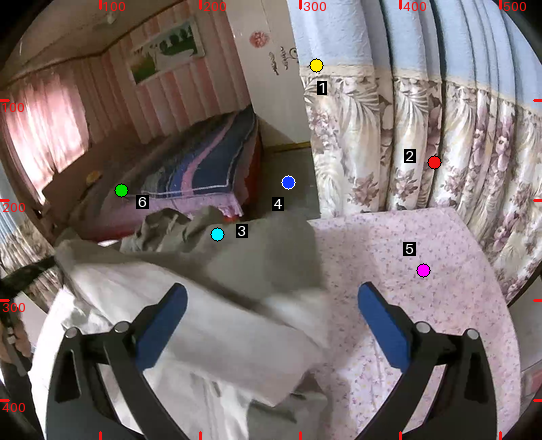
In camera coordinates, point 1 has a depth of 24.2 cm.
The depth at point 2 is 27.5 cm.
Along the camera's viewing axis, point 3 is 32.2 cm out.
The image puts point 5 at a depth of 22.4 cm.
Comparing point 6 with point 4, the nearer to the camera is point 6.
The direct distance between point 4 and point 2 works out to 162.0 cm.
